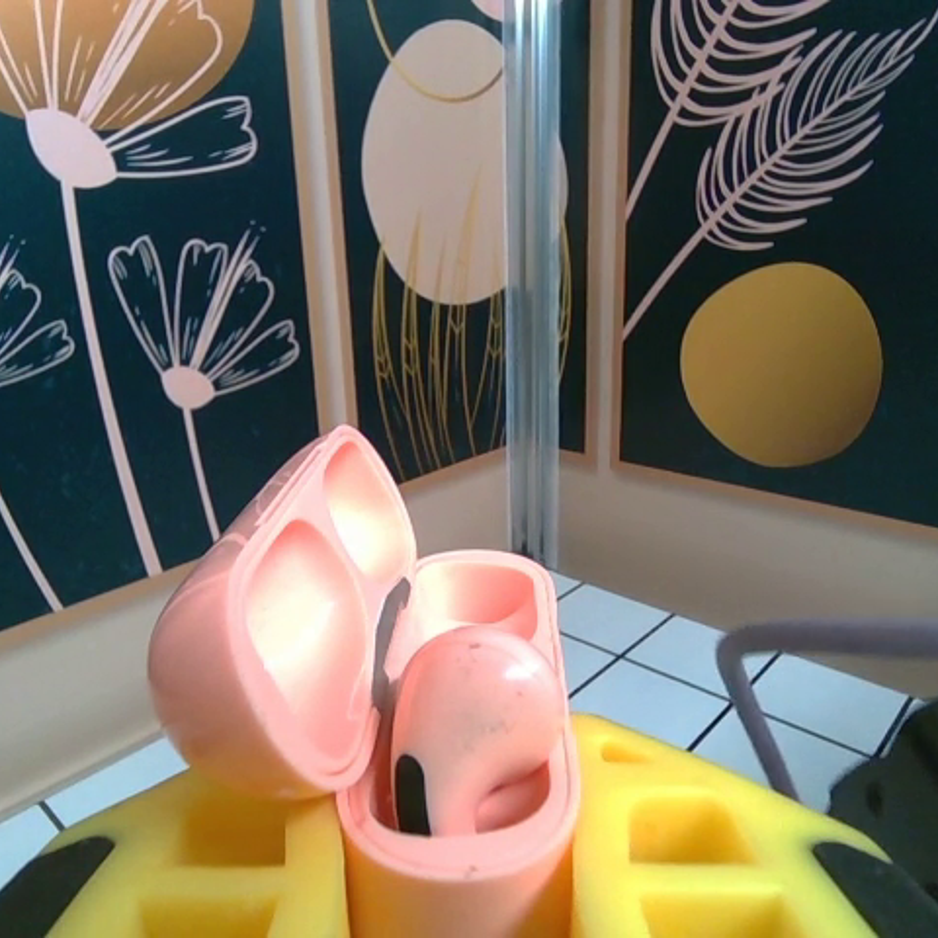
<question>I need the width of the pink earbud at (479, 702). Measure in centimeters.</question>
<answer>1.5 centimeters.</answer>
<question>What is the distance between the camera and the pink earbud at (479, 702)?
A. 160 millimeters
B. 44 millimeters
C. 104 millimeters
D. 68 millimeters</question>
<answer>D</answer>
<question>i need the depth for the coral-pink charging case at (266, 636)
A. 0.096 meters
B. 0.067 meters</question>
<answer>B</answer>
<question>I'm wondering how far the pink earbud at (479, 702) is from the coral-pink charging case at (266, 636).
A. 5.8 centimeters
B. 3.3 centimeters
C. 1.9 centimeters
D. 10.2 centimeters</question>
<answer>C</answer>
